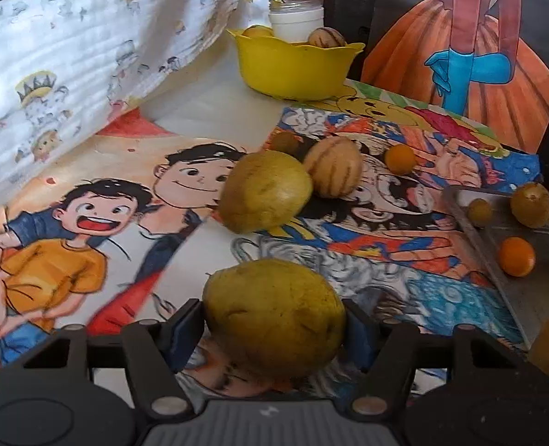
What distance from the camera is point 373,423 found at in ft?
0.18

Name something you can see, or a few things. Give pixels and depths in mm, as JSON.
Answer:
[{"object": "yellow bowl", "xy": [296, 72], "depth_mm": 446}, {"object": "picture-covered bench", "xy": [174, 116], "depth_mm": 403}, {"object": "yellow-green fruit", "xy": [274, 318], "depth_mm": 116}, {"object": "striped fruit", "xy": [334, 166], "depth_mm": 264}]

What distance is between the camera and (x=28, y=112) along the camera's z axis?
168mm

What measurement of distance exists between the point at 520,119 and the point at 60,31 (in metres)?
1.04

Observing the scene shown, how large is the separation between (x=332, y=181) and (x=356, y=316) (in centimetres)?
16.5

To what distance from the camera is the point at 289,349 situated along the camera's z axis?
0.12m

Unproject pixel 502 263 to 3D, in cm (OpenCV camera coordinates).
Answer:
(18.3, 3.3, 22.8)

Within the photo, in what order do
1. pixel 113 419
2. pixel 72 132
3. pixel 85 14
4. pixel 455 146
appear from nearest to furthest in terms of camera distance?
1. pixel 113 419
2. pixel 85 14
3. pixel 72 132
4. pixel 455 146

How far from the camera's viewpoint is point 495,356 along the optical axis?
0.07 metres

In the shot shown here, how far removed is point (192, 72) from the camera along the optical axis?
1.483ft

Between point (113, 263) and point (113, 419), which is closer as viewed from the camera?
point (113, 419)

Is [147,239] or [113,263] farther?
[147,239]

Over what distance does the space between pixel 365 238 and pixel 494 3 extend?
0.83m

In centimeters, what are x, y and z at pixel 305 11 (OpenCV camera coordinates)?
(4.5, -30.0, 41.8)

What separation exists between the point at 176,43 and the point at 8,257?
29.5cm

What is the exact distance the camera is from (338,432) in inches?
2.00

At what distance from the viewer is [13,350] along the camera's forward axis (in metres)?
0.13

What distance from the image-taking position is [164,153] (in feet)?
1.06
